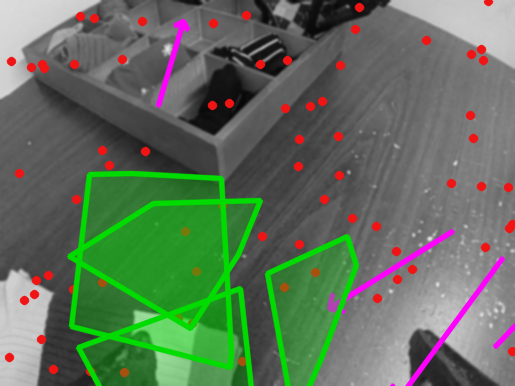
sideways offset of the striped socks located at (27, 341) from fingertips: 7.0 inches left
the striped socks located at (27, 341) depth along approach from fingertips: 1.2 inches
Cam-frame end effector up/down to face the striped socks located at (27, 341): Down
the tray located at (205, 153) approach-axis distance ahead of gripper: 6.0 inches
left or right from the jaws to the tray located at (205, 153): Left
